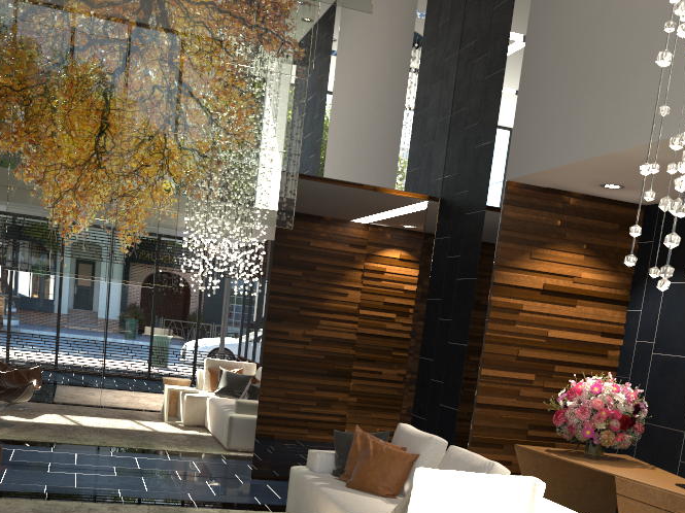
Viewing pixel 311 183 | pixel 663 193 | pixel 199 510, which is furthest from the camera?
pixel 311 183

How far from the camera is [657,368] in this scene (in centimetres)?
713

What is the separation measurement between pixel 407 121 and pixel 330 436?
14.6 feet

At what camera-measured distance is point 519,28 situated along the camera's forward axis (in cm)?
764

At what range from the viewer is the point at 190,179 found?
7170mm

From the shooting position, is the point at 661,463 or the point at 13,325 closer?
the point at 661,463

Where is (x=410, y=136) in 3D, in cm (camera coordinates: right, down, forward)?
(62, -105, 867)

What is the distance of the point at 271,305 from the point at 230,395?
318 cm

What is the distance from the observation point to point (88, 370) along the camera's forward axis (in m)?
7.76

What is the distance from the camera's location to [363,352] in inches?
454

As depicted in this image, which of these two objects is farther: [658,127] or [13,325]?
[13,325]

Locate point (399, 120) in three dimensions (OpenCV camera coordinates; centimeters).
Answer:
(52, -119, 865)

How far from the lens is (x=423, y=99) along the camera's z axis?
28.6 ft

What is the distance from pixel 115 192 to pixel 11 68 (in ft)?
3.46

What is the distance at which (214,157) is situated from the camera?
7.23 meters

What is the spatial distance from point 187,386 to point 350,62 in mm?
3210

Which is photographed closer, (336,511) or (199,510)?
(336,511)

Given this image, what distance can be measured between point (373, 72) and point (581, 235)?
7.94ft

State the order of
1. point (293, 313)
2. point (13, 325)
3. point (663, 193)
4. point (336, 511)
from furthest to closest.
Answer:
point (293, 313)
point (13, 325)
point (663, 193)
point (336, 511)

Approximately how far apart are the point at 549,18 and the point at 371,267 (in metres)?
4.91

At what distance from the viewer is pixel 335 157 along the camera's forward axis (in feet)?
27.8

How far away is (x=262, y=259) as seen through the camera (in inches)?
324

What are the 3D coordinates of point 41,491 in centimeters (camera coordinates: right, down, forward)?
(-232, 177, 663)
